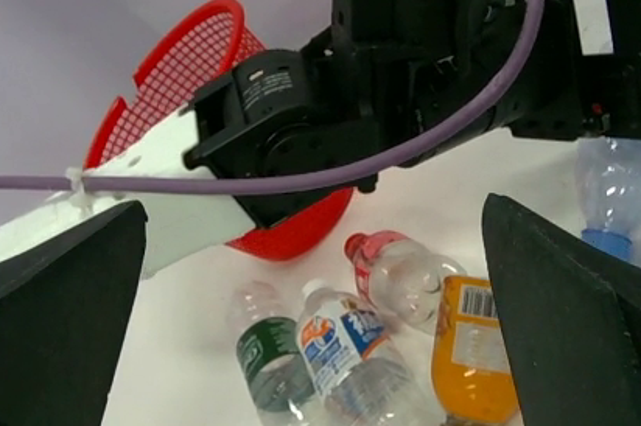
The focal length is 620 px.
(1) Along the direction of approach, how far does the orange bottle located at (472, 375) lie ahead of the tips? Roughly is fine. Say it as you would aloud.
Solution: Two inches.
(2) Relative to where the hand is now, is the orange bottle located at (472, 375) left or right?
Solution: Right.
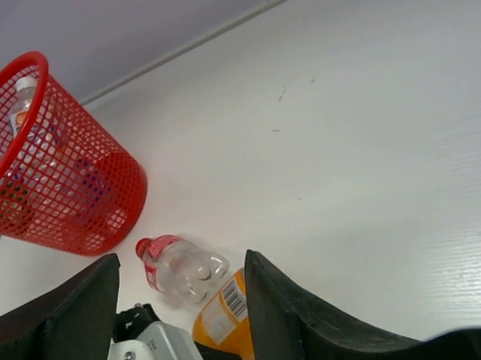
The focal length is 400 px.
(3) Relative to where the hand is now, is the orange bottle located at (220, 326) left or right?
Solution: Right.
